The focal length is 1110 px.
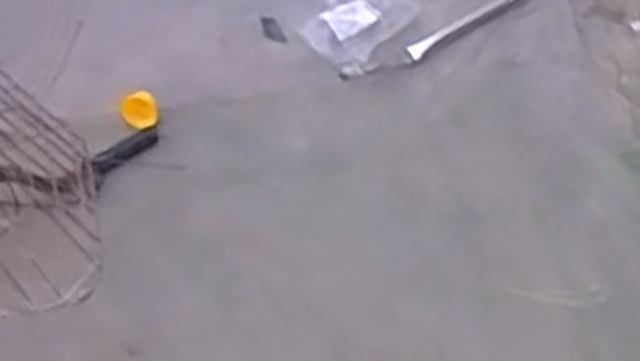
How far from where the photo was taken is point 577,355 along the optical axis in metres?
1.453

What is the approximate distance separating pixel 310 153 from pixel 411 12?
28.9 cm

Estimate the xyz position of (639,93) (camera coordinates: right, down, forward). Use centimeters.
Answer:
(46.5, -12.6, 169.0)

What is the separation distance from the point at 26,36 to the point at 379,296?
683 millimetres

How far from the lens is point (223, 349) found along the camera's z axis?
144.4 centimetres

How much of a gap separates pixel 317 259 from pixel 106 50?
1.575 ft

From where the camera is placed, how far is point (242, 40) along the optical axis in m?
1.729

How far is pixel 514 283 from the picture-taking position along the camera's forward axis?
4.944 feet

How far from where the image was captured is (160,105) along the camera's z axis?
5.368ft

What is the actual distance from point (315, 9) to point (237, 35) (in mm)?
127

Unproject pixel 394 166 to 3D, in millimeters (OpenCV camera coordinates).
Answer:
(103, -18, 1584)

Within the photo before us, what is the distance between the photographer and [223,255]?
1509 millimetres

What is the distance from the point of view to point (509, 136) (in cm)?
162.9

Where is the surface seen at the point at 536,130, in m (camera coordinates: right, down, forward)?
(0.309, -0.069, 1.639)

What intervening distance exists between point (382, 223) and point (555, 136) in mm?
294

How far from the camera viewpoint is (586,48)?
1730 mm

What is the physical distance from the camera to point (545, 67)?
1.709 metres

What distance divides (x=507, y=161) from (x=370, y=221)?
220 mm
